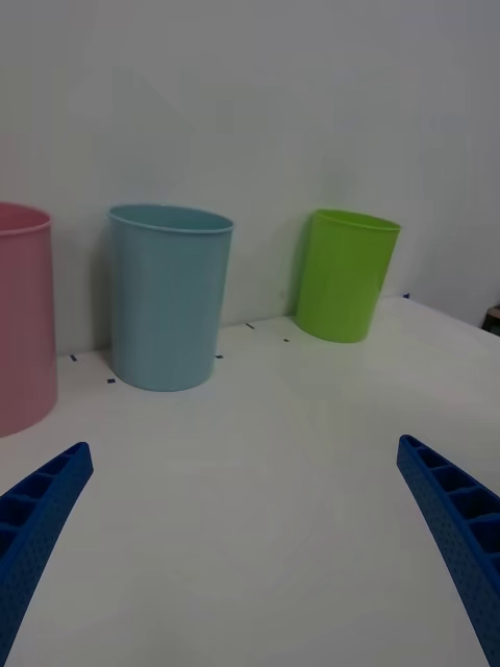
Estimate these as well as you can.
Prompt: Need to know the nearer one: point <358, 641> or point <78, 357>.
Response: point <358, 641>

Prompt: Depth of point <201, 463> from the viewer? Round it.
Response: 45cm

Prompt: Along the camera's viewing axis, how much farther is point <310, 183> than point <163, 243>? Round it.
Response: 29cm

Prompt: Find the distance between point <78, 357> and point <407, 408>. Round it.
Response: 50cm

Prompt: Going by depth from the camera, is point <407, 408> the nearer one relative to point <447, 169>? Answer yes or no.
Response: yes

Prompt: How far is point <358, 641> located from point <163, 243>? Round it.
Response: 41cm

